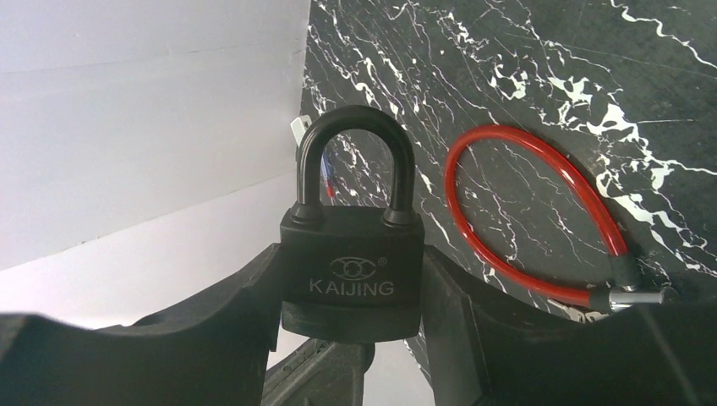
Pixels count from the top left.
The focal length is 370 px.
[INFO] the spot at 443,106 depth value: 41.7 centimeters.
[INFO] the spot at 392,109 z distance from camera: 50.4 centimeters.
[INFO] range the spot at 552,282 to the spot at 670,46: 22.9 centimeters.
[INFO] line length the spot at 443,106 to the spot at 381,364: 58.5 centimeters.
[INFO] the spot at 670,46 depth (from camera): 22.6 centimeters.
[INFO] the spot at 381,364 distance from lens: 78.4 centimeters.
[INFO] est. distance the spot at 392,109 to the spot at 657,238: 33.2 centimeters.
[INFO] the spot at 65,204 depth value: 68.3 centimeters.
